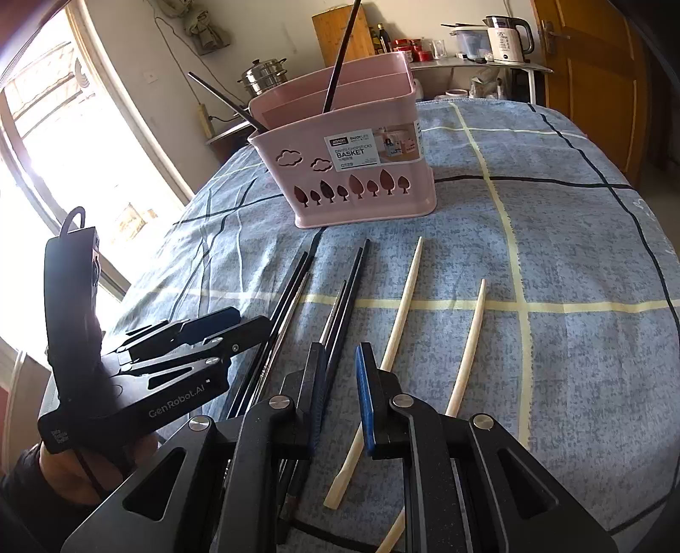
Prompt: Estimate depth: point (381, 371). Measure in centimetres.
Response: 9.9cm

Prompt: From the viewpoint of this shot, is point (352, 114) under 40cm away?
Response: yes

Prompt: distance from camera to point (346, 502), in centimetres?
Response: 10.8cm

